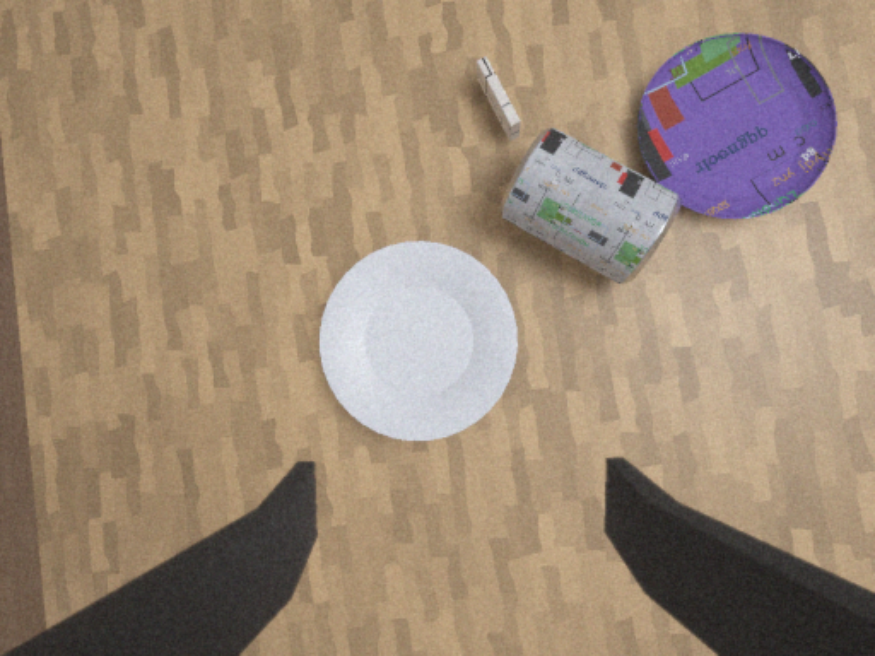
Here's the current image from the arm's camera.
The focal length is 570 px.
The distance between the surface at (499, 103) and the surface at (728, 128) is 18.1 centimetres.
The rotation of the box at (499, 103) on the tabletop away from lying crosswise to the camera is 64 degrees.
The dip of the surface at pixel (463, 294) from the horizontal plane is 23 degrees.
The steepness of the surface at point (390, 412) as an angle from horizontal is 15 degrees.
